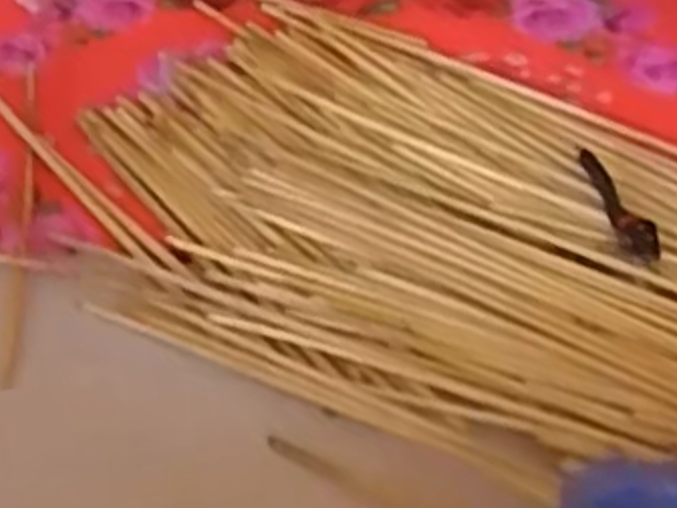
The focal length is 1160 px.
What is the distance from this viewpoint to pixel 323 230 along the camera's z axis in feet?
3.45

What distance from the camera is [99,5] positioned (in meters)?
1.38

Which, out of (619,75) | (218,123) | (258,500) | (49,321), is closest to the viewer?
(258,500)

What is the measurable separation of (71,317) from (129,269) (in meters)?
0.07

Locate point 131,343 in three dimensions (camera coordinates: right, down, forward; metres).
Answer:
(-0.180, 0.078, 1.002)

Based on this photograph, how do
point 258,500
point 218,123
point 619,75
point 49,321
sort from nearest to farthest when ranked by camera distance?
point 258,500, point 49,321, point 218,123, point 619,75

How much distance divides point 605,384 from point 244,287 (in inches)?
11.85

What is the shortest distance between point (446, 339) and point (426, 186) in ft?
0.58

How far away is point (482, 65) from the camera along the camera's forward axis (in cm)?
127.2

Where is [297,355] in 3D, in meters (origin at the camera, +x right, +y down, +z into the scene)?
(-0.037, 0.084, 0.987)

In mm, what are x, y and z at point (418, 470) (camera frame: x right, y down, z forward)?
(56, 164, 922)

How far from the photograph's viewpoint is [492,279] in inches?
40.17

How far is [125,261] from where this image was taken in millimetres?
1056

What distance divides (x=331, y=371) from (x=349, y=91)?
0.36 metres

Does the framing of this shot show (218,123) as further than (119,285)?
Yes

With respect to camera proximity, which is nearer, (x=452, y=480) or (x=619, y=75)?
(x=452, y=480)

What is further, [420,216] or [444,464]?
[420,216]

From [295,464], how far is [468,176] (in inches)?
13.34

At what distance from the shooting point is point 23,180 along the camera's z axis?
1.12 meters

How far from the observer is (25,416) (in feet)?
3.12

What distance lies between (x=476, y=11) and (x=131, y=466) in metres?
0.71

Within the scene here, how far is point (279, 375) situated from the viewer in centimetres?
98.0

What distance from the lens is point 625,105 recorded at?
1.27 m
